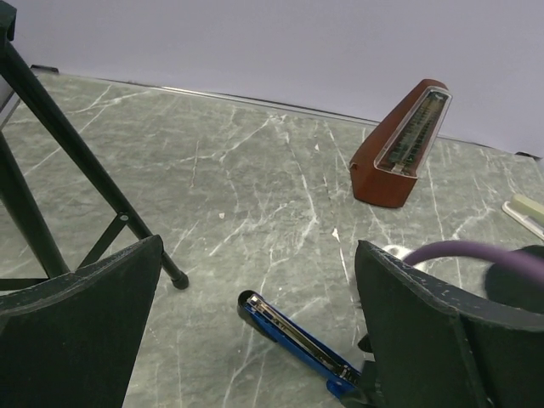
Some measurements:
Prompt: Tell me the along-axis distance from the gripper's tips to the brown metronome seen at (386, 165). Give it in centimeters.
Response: 31.2 centimeters along the approach axis.

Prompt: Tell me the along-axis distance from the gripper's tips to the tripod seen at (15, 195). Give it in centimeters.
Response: 7.0 centimeters along the approach axis.

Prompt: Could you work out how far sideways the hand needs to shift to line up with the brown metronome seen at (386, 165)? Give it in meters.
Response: I'd say 0.187 meters right.

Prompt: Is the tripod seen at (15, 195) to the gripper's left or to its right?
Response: Left, that's it.

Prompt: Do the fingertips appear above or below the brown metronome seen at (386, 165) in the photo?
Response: The fingertips appear below the brown metronome seen at (386, 165) in the photo.

